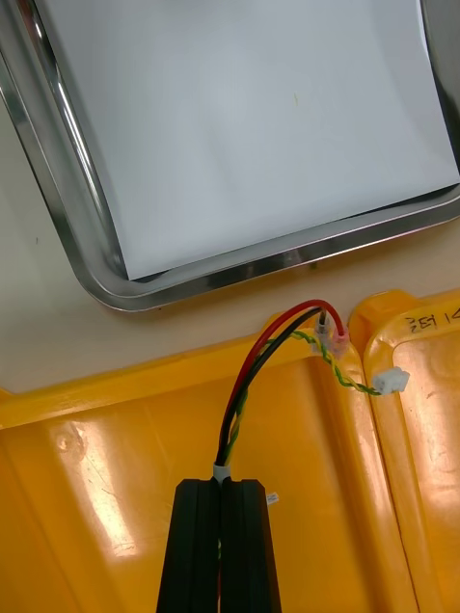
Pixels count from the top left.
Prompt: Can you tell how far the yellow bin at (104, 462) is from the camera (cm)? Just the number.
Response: 30.7

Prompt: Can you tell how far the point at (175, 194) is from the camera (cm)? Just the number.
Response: 24.6

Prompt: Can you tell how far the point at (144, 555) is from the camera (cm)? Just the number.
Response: 32.9

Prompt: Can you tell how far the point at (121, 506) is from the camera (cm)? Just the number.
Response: 31.7

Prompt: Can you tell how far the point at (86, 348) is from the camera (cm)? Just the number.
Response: 28.6

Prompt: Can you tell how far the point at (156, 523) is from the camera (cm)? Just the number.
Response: 31.8

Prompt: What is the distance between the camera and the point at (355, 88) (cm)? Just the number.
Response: 22.1

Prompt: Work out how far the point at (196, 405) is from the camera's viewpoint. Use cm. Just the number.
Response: 28.7

